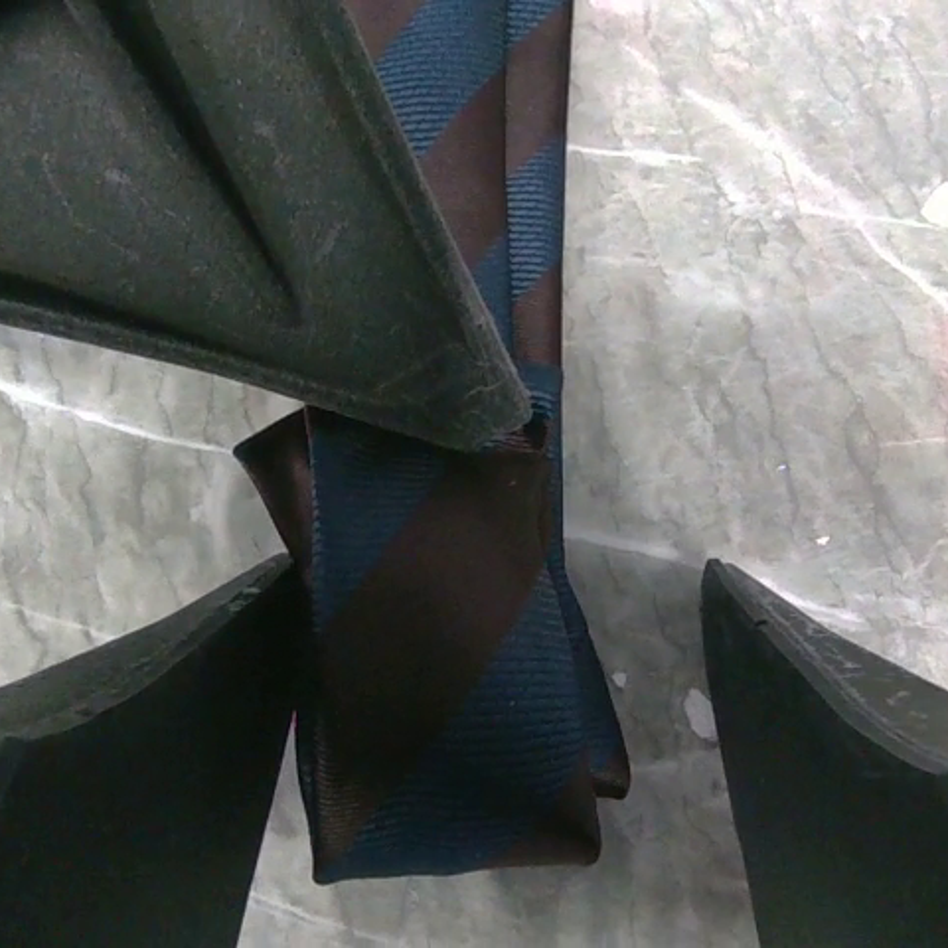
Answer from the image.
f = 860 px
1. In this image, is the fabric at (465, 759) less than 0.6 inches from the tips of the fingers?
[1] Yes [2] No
[2]
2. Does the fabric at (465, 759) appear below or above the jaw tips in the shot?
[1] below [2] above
[1]
